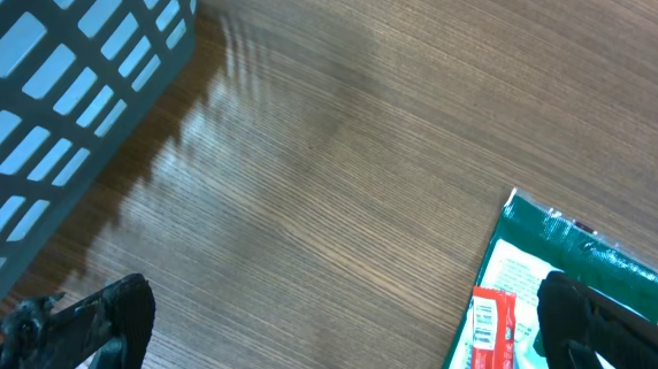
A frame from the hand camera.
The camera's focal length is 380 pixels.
The arm's lateral step to align the jaws with the green package at pixel (x=543, y=243) is 154 millimetres right.
My fingers reach the red packet at pixel (x=494, y=301) once I move 108 millimetres right, 142 millimetres down and 132 millimetres forward.
Only counting the approach direction, the green package at pixel (x=543, y=243) is forward of the fingertip plane by 165 millimetres.
